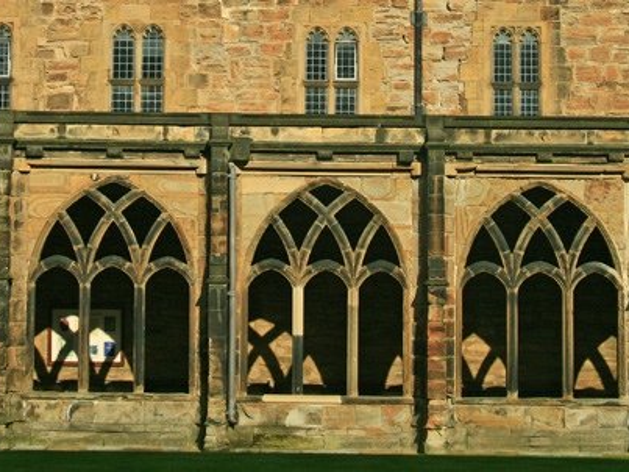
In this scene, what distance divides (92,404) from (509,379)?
290 inches

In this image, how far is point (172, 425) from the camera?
77.6ft

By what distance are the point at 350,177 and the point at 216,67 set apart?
5.53 m

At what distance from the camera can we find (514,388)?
78.0ft

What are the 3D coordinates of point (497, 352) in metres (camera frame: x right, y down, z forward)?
(3.89, 2.47, 28.52)

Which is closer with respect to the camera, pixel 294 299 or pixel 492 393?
pixel 294 299

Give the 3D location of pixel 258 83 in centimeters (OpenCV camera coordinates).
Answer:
(-118, -320, 2825)

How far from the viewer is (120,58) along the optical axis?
28.3 metres

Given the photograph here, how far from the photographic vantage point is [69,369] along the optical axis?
28.2m

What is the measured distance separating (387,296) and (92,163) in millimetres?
7619

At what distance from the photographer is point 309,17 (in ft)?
92.9

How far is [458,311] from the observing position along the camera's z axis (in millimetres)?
24082

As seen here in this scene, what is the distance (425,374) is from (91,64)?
1007 cm

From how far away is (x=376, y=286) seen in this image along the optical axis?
28.6 meters

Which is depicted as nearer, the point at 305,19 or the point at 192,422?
the point at 192,422

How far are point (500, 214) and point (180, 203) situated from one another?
7.25 meters

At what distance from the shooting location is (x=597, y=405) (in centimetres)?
2376

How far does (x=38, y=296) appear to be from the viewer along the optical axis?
2832 cm

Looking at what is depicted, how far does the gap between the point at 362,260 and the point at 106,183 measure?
5.03 m

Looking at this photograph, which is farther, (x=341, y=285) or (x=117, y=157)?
(x=341, y=285)

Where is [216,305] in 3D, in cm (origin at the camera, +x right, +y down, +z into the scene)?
(-172, 122, 2350)
